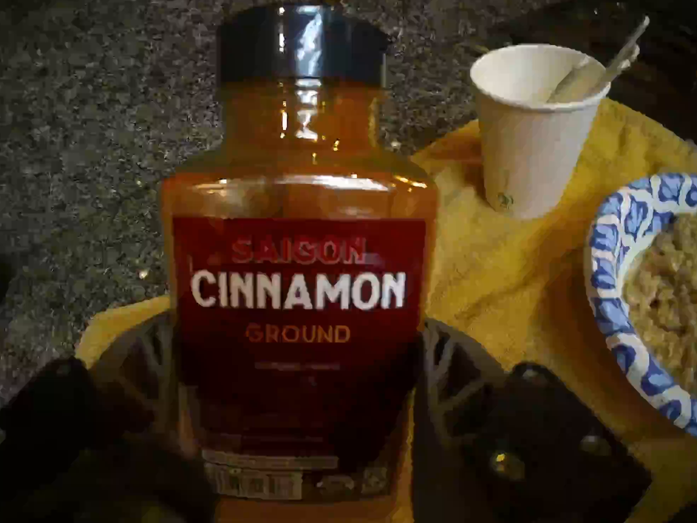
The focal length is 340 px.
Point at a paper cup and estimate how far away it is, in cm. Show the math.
Position in the image: (534, 138)
Opposite edges: (481, 137), (592, 123)
Size in the image = √((592 − 481)² + (137 − 123)²) = 112 px
Physical size ≈ 6.7 cm
Distance = focal length × physical size / size in the image = 340 × 6.7 / 112 = 20.3 cm
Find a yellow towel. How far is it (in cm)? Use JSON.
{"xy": [506, 282], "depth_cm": 21.9}
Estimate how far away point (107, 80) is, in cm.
37.1
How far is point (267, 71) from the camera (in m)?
0.086
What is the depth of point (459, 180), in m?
0.284
